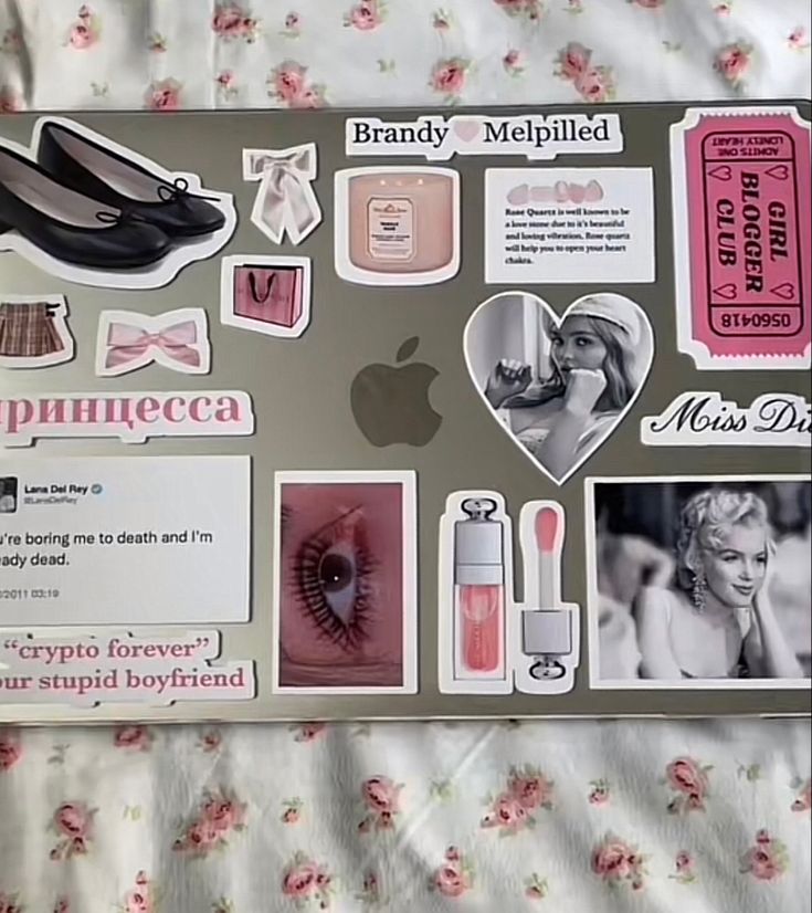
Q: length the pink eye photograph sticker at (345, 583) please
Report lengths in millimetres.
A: 77 millimetres.
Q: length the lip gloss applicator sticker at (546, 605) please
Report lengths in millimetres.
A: 67 millimetres.
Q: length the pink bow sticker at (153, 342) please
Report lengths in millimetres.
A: 40 millimetres.
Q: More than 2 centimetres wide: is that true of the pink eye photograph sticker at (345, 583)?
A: Yes.
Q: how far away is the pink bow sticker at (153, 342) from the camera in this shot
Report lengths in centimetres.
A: 70.6 centimetres.
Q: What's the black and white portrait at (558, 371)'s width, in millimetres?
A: 63 millimetres.
